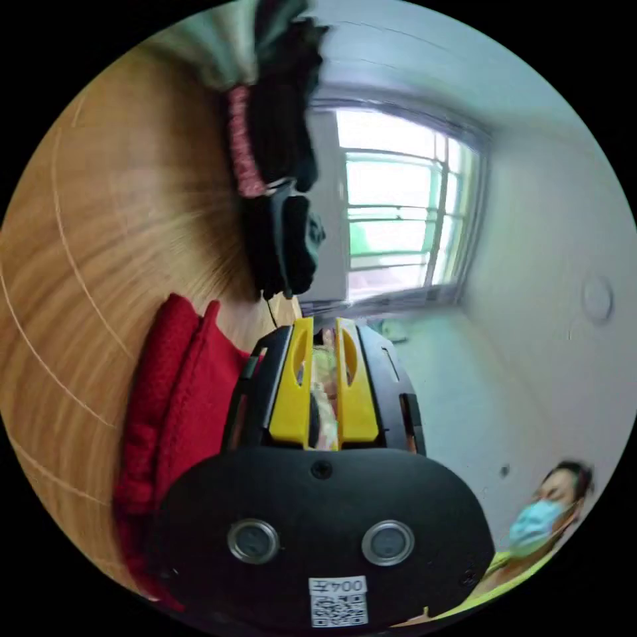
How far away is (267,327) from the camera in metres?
0.77

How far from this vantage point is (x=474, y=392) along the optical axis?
2100 millimetres

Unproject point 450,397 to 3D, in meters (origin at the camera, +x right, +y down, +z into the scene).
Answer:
(1.837, 1.039, 2.161)

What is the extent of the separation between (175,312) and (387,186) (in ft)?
10.01

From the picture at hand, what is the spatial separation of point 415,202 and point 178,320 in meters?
3.34

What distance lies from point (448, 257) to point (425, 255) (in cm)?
58.5

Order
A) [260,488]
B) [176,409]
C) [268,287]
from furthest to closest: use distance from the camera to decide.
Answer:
[268,287]
[176,409]
[260,488]

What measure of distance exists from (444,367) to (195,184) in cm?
327.5

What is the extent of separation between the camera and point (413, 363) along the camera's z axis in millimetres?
2686

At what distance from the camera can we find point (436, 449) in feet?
5.65

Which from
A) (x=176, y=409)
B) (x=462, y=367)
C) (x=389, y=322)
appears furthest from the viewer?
(x=389, y=322)

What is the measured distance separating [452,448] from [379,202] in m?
3.51

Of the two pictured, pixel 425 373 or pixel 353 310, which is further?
pixel 353 310

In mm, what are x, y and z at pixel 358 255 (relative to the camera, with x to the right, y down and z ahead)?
(617, -1151, 2956)

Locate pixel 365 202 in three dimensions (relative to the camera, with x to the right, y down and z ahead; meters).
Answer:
(0.638, -1.780, 2.350)

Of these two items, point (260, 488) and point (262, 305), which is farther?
point (262, 305)

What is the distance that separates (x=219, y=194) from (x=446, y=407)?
300.6 cm

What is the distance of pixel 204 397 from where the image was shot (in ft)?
0.72

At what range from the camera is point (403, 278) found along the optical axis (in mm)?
3320

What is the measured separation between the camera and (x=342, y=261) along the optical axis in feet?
9.41

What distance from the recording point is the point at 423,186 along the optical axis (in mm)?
2196

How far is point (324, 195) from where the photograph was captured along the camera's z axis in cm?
214.8

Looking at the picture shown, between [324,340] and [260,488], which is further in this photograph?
[324,340]
